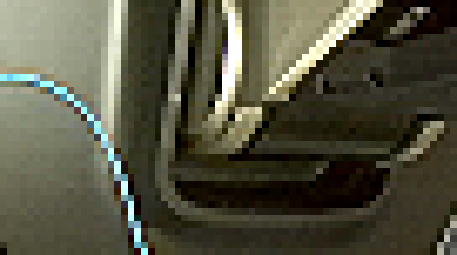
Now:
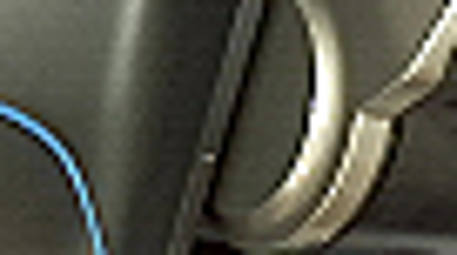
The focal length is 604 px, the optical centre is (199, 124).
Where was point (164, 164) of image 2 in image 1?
[150, 107]
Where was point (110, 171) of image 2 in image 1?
[116, 117]
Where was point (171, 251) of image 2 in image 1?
[159, 164]
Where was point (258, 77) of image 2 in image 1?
[201, 40]
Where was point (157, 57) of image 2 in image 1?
[137, 39]
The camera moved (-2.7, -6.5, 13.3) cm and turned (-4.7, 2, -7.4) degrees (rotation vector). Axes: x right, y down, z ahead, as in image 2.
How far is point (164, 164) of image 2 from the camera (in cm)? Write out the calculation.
Match in image 1: (150, 107)
Lens distortion: small
With the camera's turn undone = (150, 107) rotated by (4.7, -2, 7.4) degrees = (134, 50)
Parallax in y = 50 − 164 = -114 px
Pixels from centre = 50 − 124 = -74 px
Depth = (focal length × move down − pixels from centre × move ahead) / parallax = (604 × (-6.5) − (-74) × 13.3) / (-114) = (-3926 − (-984.2)) / (-114) = -2941.8 / (-114) = 25.8 cm
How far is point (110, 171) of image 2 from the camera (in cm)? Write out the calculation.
Match in image 1: (116, 117)
Lens distortion: small
With the camera's turn undone = (116, 117) rotated by (4.7, -2, 7.4) degrees = (99, 55)
Parallax in y = 55 − 171 = -116 px
Pixels from centre = 55 − 124 = -69 px
Depth = (focal length × move down − pixels from centre × move ahead) / parallax = (604 × (-6.5) − (-69) × 13.3) / (-116) = (-3926 − (-917.7)) / (-116) = -3008.3 / (-116) = 25.9 cm
